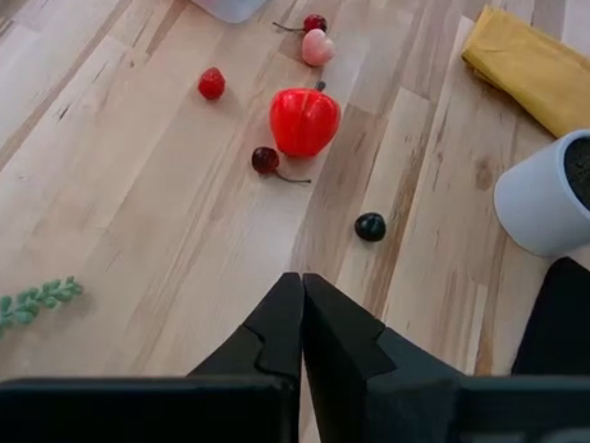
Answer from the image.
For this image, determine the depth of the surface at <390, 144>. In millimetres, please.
about 400 mm
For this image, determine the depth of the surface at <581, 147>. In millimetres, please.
about 364 mm
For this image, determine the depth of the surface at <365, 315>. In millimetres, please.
about 81 mm
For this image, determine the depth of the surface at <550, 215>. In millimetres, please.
about 357 mm
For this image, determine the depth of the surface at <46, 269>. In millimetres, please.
about 278 mm
